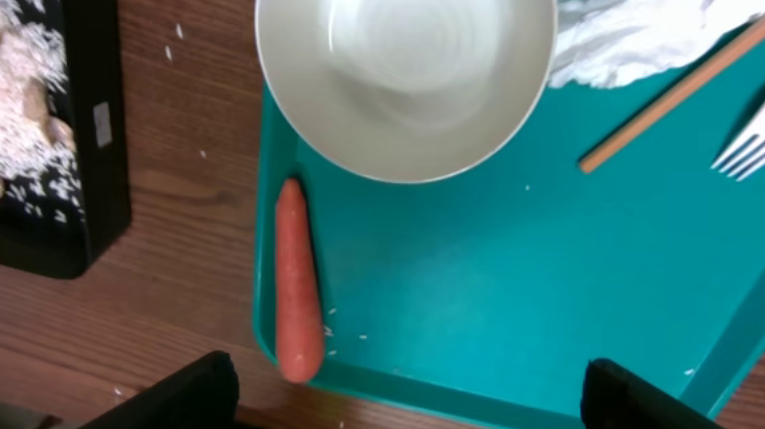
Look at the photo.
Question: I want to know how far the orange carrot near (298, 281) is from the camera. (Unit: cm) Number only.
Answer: 25.8

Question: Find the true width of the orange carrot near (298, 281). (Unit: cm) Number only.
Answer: 2.4

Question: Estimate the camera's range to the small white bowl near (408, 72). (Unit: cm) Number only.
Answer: 21.5

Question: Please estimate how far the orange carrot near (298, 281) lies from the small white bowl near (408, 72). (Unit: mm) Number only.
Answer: 134

